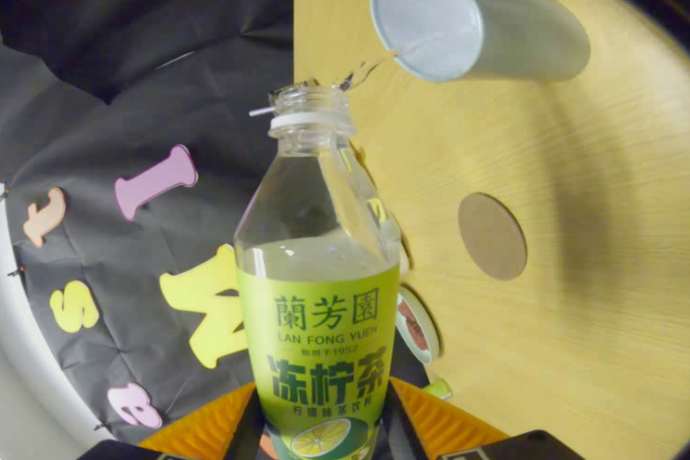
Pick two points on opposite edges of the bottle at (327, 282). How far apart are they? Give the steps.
True size ≈ 5.5 cm
Edge pixels: (238, 276), (398, 287)
Size in pixels = √((398 − 238)² + (287 − 276)²) = 160 px
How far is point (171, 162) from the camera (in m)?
0.729
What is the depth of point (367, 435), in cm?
11.8
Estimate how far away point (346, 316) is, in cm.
9.5
